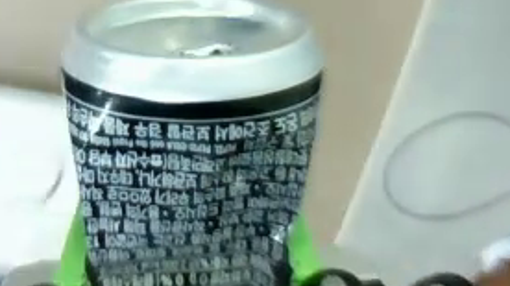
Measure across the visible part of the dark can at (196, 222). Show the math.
True size ≈ 3.8 cm
Edge pixels: (83, 225), (293, 221)
Apparent size = sqrt((293 - 83)^2 + (225 - 221)^2) = 210 px
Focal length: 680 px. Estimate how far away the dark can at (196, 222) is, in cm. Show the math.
Distance from the camera = focal length * true size / apparent size = 680 * 3.8 / 210 = 12.3 cm
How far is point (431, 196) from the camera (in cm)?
136.7
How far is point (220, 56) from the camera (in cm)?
11.2
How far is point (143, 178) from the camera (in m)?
0.113
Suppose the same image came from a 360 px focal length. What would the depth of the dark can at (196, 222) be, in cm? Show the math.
Distance from the camera = focal length * true size / apparent size = 360 * 3.8 / 210 = 6.5 cm
